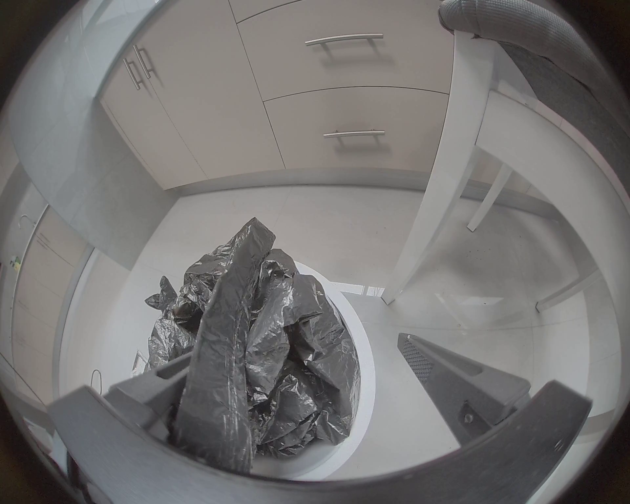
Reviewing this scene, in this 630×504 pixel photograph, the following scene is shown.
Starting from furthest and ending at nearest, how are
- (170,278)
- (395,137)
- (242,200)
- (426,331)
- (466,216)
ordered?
(242,200)
(170,278)
(466,216)
(395,137)
(426,331)

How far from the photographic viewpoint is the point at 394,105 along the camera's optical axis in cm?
29.2

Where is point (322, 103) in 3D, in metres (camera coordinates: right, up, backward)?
(0.018, 0.362, -0.332)

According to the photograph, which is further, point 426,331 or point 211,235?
point 211,235

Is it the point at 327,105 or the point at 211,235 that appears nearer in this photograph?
the point at 327,105

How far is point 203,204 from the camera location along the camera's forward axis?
731mm

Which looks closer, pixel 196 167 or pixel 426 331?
pixel 426 331

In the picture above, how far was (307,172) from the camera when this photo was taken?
0.59m

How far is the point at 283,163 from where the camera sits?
51.3 centimetres

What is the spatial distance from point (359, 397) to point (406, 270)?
183 millimetres

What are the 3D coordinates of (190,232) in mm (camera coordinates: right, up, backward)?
(-543, 87, -636)

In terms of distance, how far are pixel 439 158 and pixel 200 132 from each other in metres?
0.68

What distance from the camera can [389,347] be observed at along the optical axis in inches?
12.34

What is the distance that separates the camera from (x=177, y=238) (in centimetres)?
63.8

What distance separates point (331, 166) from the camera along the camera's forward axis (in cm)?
48.9

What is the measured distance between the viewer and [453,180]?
10.0 centimetres

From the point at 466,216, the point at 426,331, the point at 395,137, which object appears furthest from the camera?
the point at 466,216

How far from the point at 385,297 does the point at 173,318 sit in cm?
37.9

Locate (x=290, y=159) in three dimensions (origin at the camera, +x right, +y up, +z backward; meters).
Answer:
(-0.076, 0.295, -0.494)

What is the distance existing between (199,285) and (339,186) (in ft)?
1.85

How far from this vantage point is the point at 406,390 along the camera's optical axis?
0.26 meters

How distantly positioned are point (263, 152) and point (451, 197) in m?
0.54

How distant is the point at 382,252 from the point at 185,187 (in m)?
1.06
